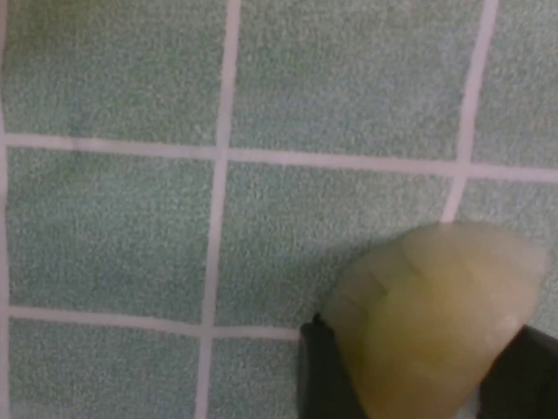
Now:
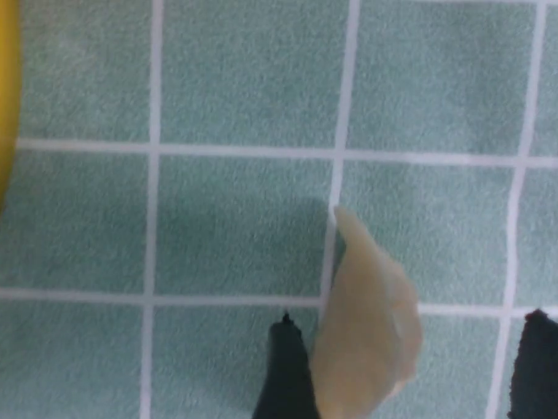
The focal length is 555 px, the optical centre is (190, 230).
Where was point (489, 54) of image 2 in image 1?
out of view
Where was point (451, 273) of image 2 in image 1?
out of view
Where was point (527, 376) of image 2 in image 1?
on the gripper
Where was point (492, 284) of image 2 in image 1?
out of view
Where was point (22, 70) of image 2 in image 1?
out of view
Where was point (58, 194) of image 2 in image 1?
out of view
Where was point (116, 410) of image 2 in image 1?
out of view
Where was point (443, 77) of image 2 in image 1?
out of view
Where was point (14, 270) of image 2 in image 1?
out of view
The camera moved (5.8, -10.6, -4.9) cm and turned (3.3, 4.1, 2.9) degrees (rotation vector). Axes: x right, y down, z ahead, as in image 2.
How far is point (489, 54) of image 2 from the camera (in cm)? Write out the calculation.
Match in image 1: out of view, so can't triangulate
Depth: about 14.1 cm
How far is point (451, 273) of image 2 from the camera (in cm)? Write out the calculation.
Match in image 1: out of view, so can't triangulate
Depth: about 14.9 cm
